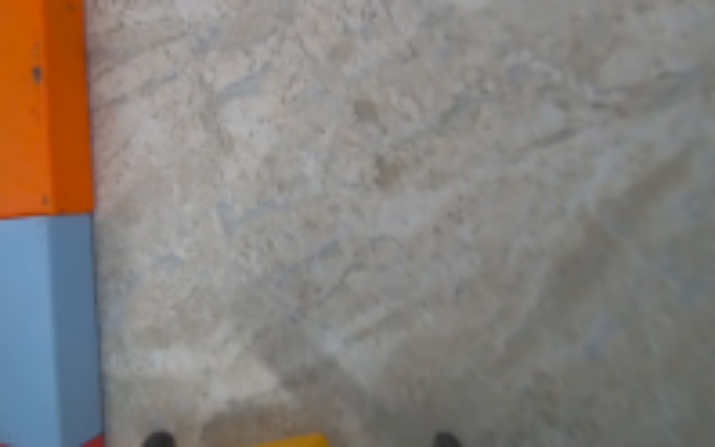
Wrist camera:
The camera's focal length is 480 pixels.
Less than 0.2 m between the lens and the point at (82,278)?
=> yes
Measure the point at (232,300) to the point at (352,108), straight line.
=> 0.053 m
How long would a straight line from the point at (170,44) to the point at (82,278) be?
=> 0.065 m
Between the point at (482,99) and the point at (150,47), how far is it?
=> 0.087 m
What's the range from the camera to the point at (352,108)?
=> 0.105 m
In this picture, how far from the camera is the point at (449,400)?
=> 0.103 m
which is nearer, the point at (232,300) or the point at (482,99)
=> the point at (482,99)
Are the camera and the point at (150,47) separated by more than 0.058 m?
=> yes
